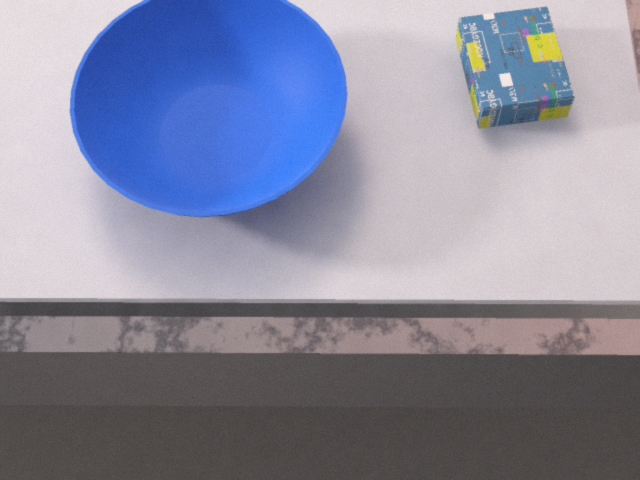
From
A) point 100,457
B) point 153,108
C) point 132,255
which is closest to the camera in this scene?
point 100,457

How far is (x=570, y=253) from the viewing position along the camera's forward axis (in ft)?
2.251

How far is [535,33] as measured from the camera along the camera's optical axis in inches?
28.86

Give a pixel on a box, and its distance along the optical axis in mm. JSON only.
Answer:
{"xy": [513, 67], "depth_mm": 720}

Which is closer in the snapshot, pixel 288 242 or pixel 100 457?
pixel 100 457

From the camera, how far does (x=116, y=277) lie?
68.3 cm

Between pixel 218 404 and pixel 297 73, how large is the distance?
40.7 centimetres

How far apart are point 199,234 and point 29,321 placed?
699mm

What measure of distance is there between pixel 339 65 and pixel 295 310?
0.169 m

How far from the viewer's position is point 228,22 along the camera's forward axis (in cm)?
73.7

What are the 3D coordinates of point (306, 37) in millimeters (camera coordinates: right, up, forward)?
(-9, 143, 716)

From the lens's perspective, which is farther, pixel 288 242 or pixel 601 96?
pixel 601 96

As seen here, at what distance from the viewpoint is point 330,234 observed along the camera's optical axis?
2.279ft

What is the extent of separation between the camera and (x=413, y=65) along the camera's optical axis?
75.5 cm

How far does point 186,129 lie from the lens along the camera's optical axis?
0.728 metres

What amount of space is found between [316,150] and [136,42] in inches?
6.18

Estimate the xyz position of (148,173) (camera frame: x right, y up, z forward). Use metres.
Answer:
(-0.119, 0.046, 0.704)

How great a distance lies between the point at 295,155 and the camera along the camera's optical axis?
0.705 metres
